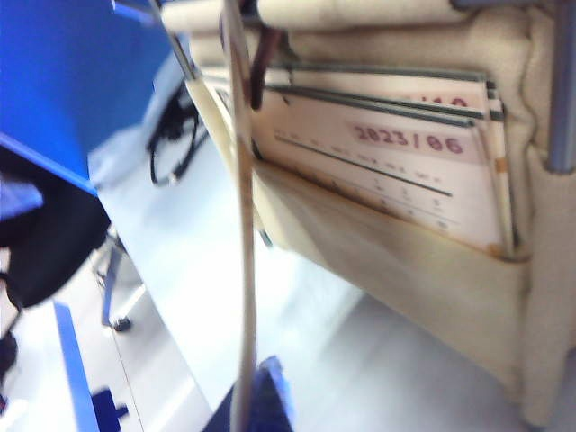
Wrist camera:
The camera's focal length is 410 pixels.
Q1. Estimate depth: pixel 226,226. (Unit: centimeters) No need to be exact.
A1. 34 centimeters

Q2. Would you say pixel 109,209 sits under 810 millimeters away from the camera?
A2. yes

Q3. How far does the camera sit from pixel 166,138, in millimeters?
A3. 491 millimeters

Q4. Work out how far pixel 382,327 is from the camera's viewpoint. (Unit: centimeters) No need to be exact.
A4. 21 centimeters

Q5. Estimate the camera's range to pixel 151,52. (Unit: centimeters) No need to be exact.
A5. 53 centimeters

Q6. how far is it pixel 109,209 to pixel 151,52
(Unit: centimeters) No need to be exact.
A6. 21 centimeters

